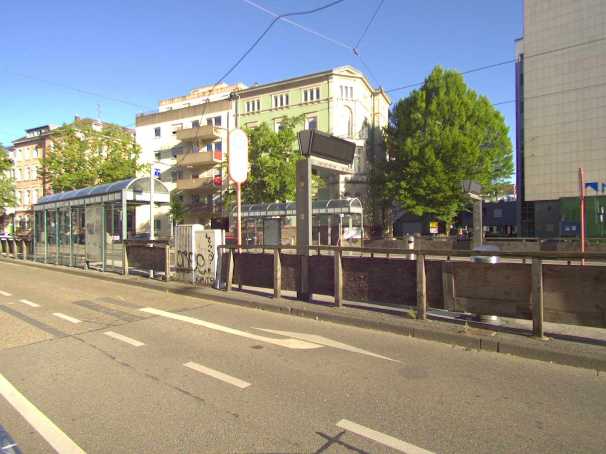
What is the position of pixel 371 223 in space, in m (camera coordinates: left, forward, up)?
(-7.22, 40.73, 0.36)

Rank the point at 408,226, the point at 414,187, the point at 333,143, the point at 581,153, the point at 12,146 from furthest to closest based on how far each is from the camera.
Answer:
1. the point at 12,146
2. the point at 408,226
3. the point at 581,153
4. the point at 414,187
5. the point at 333,143

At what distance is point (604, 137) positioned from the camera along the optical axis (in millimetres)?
31920

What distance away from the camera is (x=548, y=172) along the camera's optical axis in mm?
34156

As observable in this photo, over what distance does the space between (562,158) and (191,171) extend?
36.0 meters

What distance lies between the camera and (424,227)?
166 feet

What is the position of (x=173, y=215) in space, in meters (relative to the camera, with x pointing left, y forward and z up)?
(13.28, 37.81, 1.15)

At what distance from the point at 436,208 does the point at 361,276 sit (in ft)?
93.3

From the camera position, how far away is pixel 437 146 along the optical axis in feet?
95.8

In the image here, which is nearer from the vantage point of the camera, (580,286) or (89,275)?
(580,286)

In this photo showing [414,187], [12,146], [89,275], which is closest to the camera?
[89,275]

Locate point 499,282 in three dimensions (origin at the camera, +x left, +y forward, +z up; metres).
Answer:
(-2.53, 5.08, -0.70)

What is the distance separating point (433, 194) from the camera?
3176cm

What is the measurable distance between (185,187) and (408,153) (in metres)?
23.9

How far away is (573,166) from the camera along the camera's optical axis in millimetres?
33082

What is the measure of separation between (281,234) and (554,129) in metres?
26.9

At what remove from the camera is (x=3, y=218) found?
5880 centimetres

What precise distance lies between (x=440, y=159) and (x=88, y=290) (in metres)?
26.3

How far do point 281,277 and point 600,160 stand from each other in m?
35.1

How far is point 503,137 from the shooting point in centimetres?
3292

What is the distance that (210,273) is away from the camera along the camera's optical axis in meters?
8.70

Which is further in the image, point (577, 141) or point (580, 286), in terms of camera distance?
point (577, 141)

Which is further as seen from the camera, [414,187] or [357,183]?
[357,183]
